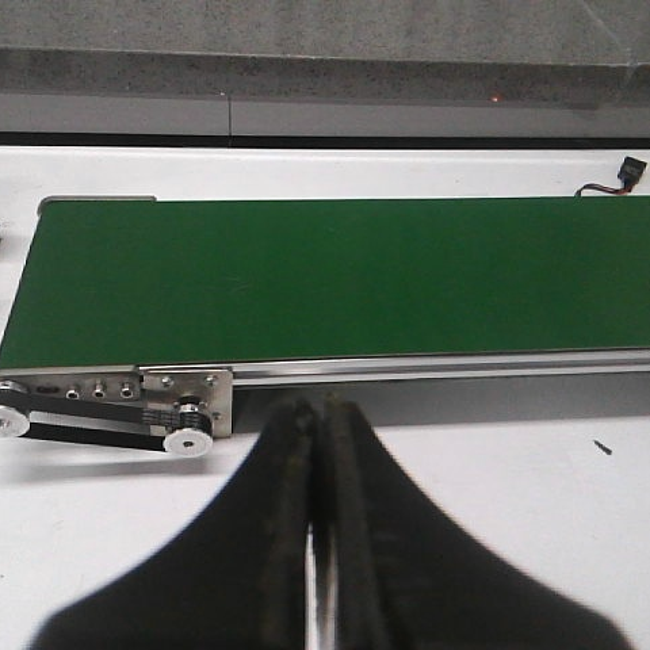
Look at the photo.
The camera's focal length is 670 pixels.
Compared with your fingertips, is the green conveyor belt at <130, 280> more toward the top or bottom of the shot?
top

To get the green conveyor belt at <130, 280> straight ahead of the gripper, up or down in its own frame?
down

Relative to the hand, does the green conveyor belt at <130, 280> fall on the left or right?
left

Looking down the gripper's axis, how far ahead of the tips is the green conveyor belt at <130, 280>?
0.299 m

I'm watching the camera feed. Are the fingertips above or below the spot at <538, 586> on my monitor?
above

